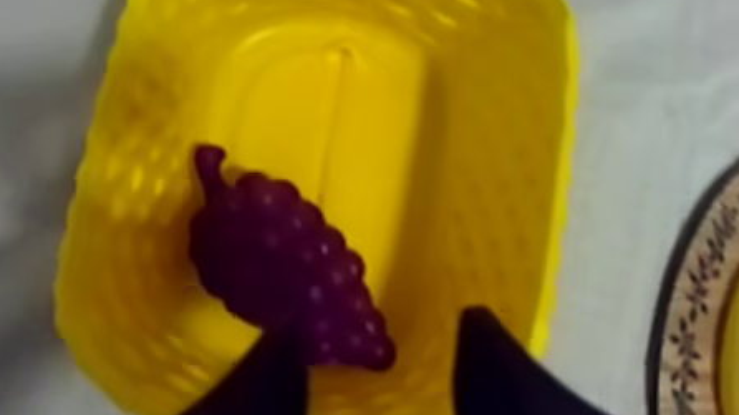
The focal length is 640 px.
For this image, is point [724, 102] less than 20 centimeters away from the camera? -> no
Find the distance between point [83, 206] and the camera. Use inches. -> Roughly 9 inches from the viewpoint.
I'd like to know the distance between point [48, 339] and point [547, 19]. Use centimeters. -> Somewhere around 30 centimeters.
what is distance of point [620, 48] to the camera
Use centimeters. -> Roughly 38 centimeters from the viewpoint.
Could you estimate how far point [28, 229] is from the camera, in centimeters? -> 31 centimeters.
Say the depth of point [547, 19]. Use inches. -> 10 inches, roughly.
